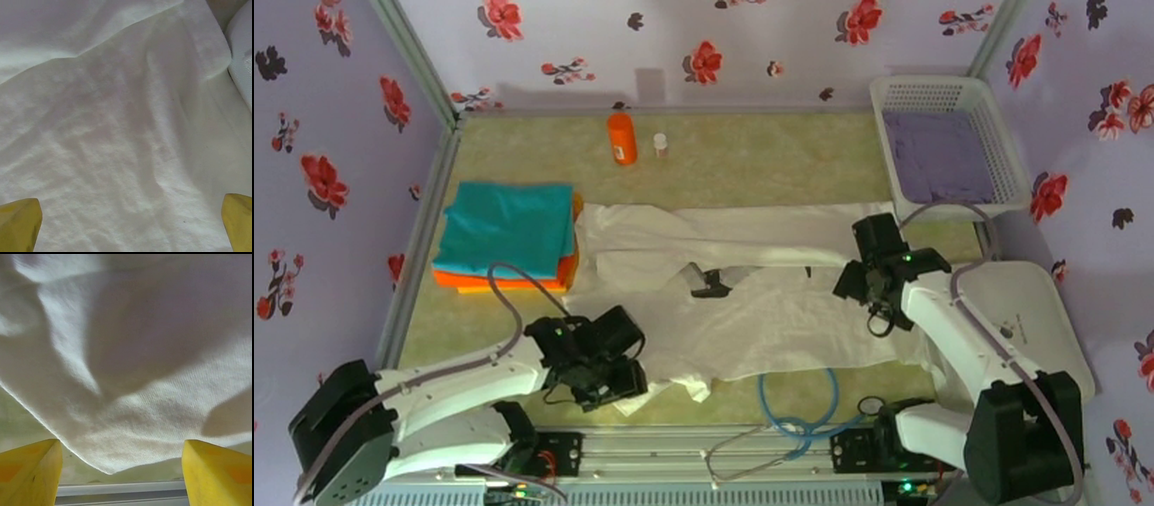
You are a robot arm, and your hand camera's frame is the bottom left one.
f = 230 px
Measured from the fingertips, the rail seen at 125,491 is 0.056 metres away.
